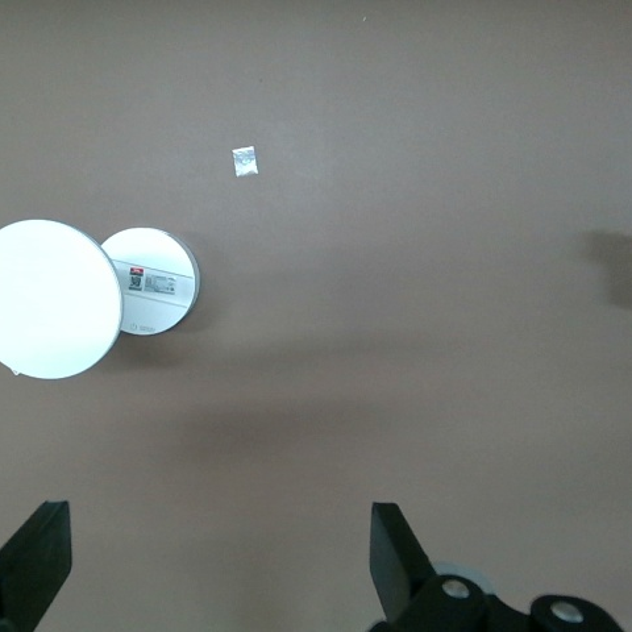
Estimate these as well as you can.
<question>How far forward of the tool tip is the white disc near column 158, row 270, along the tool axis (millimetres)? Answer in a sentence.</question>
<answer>Ignoring sideways offset, the white disc near column 158, row 270 is ahead of the fingertips along the tool axis by 405 mm.</answer>
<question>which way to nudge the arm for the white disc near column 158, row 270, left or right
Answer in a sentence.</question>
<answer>Aligning the TCP with the white disc near column 158, row 270 requires a shift to the left.</answer>
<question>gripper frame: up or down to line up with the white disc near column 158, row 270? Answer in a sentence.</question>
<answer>In the gripper frame, the vertical direction toward the white disc near column 158, row 270 is up.</answer>
